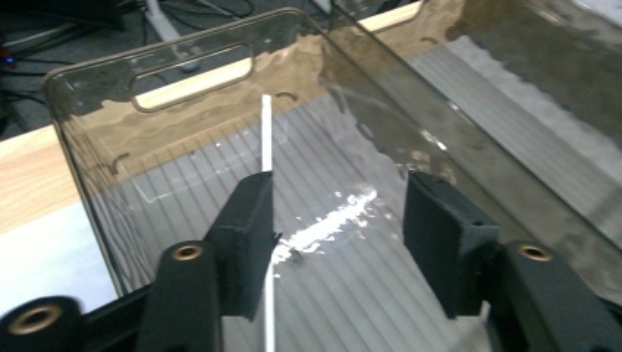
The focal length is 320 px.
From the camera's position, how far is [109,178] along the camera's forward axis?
0.627 ft

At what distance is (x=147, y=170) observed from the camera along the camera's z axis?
21.9cm

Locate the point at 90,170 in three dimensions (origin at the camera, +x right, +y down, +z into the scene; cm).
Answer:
(-10.6, -0.2, 15.2)

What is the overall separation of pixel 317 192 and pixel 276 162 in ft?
0.126

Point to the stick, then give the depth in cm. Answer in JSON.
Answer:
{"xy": [267, 132], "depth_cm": 24.0}

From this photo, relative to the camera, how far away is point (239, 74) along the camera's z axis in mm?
230

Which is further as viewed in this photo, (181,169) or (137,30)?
(137,30)

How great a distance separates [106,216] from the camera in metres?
0.138

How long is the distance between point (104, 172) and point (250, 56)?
119 millimetres

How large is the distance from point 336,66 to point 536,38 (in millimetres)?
183

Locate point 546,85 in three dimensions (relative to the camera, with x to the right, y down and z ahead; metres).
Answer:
(0.206, -0.079, 0.276)

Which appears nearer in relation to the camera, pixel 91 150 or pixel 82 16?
pixel 91 150

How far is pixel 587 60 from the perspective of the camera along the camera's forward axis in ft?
0.798

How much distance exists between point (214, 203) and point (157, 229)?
0.125 feet

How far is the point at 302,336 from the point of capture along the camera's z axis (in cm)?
17.6

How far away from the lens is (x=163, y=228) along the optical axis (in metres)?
0.200

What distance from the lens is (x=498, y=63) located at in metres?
0.305
